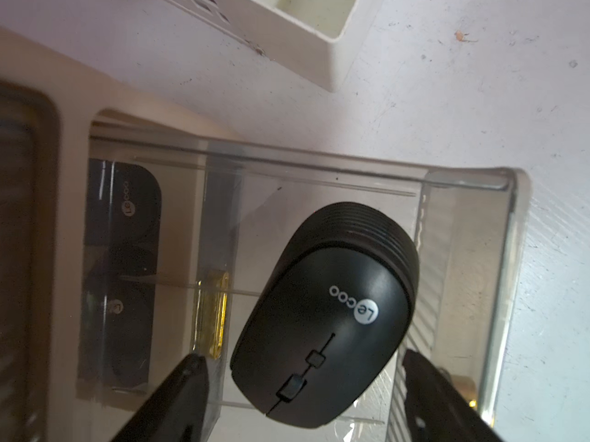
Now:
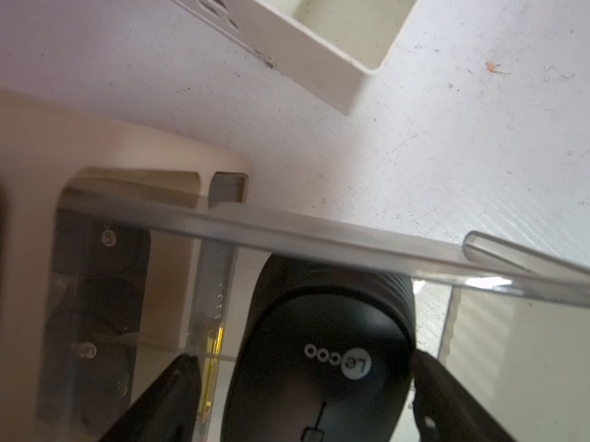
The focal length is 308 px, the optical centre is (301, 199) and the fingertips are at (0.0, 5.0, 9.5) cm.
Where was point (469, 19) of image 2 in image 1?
out of view
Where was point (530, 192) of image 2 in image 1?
[504, 149]
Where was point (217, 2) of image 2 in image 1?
out of view
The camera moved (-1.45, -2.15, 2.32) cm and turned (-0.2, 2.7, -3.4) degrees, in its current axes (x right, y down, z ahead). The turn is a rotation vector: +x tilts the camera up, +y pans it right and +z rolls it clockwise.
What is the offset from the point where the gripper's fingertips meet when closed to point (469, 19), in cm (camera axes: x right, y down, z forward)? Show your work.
In image 1: out of view, so can't triangulate
Estimated depth ≈ 19.3 cm
Right of the camera ≈ 10.6 cm
Down from the camera ≈ -10.6 cm
From the fingertips = (right, down, depth) − fingertips = (10.6, -10.6, 19.3) − (0.0, 5.0, 9.5) = (10.6, -15.6, 9.8) cm
If I closed now, would that point be between the fingertips? no
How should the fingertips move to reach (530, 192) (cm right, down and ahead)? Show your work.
In image 1: (504, 149)
Lens distortion: small
Corrected for the turn = (504, 149) rotated by (0.2, -2.7, 3.4) degrees = (486, 161)
Disparity in x = 486 − 530 = -44 px
Pixels from centre = 486 − 301 = 185 px
Depth = (focal length × move right − pixels from centre × move ahead) ÷ disparity = (308 × (-1.45) − 185 × 2.32) ÷ (-44) = (-446.6 − 429.2) ÷ (-44) = -875.8 ÷ (-44) = 19.9 cm
Right of the camera = (x − centre x) × depth ÷ focal length = (530 − 301) × 19.9 ÷ 308 = 14.8 cm
Down from the camera = (y − centre y) × depth ÷ focal length = (192 − 199) × 19.9 ÷ 308 = -0.5 cm
From the fingertips = (right, down, depth) − fingertips = (14.8, -0.5, 19.9) − (0.0, 5.0, 9.5) = (14.8, -5.5, 10.4) cm
If I closed now, would that point be between the fingertips? no
